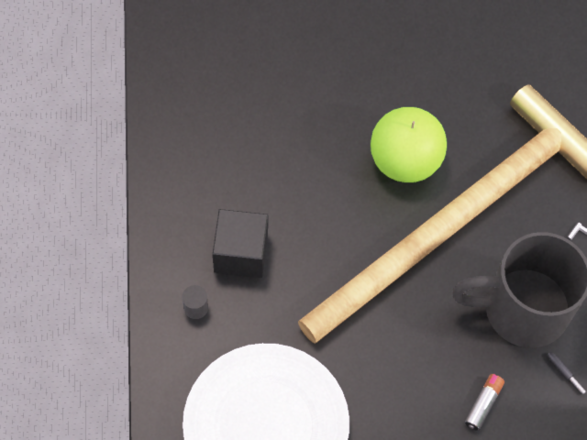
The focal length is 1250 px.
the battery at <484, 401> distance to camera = 108.2 cm
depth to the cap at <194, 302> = 110.2 cm
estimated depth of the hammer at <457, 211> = 114.7 cm
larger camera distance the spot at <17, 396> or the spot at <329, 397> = the spot at <17, 396>
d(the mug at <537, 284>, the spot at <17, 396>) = 94.2 cm
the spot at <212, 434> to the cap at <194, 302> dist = 11.7 cm
